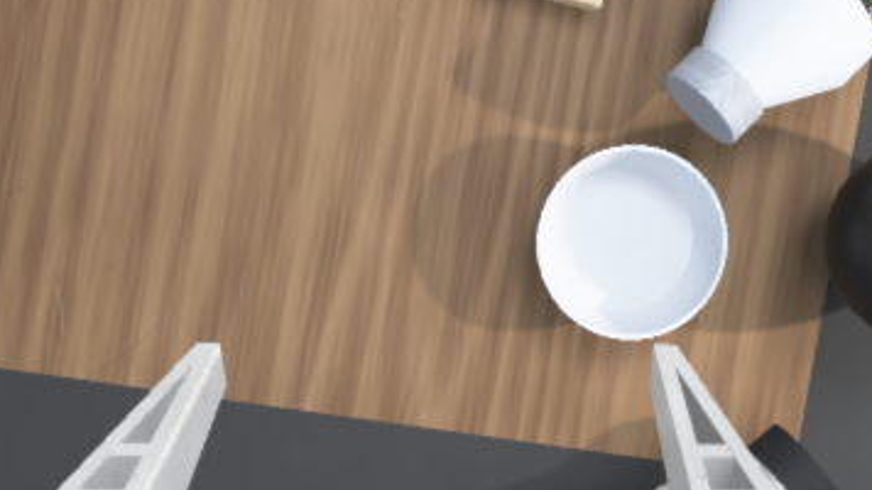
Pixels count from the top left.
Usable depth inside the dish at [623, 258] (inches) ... 0.6 inches
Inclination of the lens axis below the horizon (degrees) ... 84 degrees
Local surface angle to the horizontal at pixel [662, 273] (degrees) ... 0 degrees
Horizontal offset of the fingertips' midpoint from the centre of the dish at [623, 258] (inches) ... 2.8 inches
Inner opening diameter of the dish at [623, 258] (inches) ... 2.4 inches
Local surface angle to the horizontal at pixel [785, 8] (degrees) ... 34 degrees
